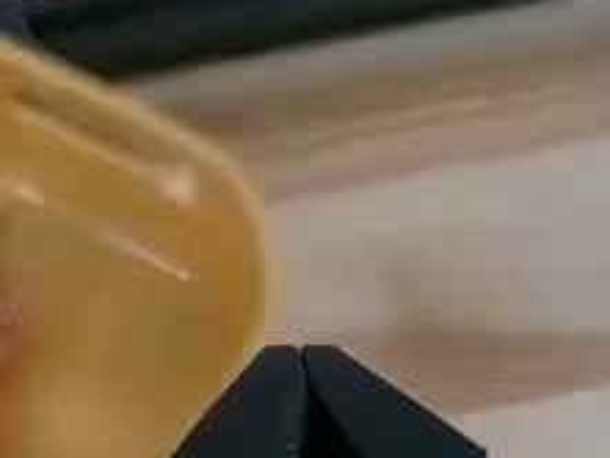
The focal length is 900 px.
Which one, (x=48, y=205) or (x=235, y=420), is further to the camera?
(x=48, y=205)

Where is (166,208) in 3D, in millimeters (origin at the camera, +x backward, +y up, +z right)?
(-187, 4, -29)

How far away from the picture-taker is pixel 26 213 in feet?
0.69

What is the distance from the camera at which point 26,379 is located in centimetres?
20.5

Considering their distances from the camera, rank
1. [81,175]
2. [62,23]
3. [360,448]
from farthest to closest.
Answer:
[62,23]
[81,175]
[360,448]

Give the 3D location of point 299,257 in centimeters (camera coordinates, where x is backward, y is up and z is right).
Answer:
(-22.0, -0.7, -0.2)

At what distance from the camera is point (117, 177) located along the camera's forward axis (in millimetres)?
186

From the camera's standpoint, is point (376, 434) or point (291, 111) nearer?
point (376, 434)

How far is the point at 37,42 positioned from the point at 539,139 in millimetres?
127

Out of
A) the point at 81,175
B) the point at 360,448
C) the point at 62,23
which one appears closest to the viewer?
the point at 360,448

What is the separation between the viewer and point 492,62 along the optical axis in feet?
0.77

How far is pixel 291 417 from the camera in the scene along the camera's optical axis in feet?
0.27

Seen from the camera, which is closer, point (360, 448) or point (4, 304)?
point (360, 448)

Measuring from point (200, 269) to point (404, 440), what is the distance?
129 mm

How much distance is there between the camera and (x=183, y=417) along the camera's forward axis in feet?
0.67

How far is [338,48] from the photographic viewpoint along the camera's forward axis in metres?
0.23

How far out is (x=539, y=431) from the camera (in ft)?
0.70

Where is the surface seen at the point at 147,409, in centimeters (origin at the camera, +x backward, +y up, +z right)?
(-20.5, -4.2, -3.7)

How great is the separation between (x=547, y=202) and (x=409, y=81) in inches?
1.80

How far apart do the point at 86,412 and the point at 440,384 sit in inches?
3.27

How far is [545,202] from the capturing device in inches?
8.88

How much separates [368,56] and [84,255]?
88mm
